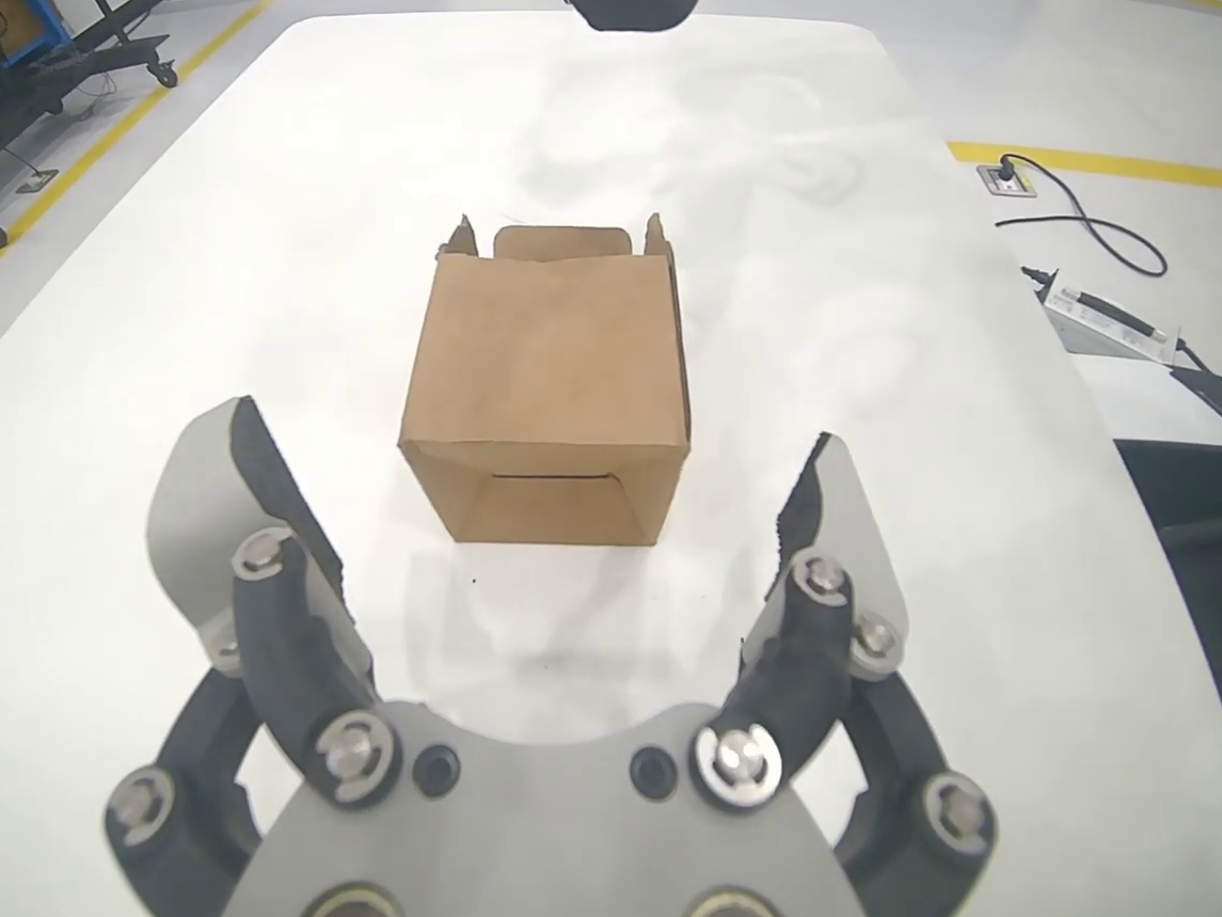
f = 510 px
(1) With the gripper opened to 3 centimeters, will the carton fit between the fingers? (Y/N)
Solution: N.
(2) At what distance from the camera does the carton appear?
Solution: ~14 centimeters.
(3) please estimate depth for the slit
Solution: ~15 centimeters.
